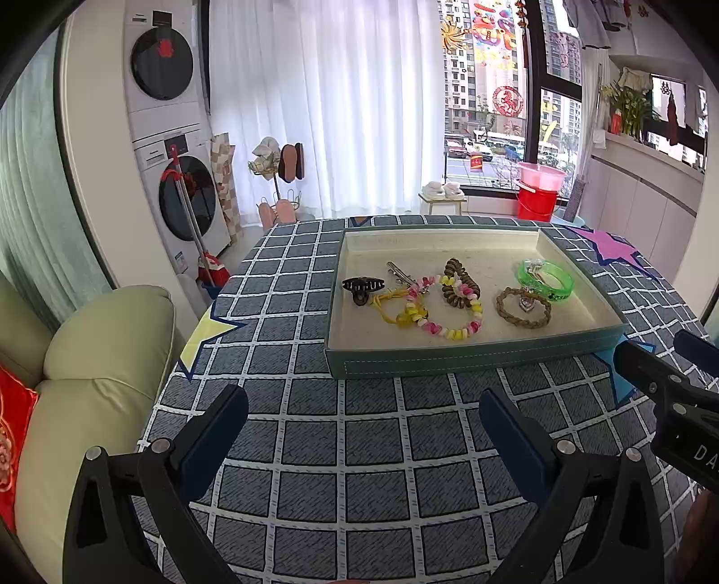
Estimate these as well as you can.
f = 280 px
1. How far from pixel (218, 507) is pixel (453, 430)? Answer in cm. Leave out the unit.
17
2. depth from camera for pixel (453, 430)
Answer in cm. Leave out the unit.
17
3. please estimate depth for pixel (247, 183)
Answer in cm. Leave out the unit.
175
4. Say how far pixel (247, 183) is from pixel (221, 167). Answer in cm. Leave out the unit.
32
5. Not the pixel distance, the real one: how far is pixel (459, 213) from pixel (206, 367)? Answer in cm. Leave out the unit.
179
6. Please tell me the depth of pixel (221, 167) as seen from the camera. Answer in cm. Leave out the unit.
144
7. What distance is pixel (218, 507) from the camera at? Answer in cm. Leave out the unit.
13
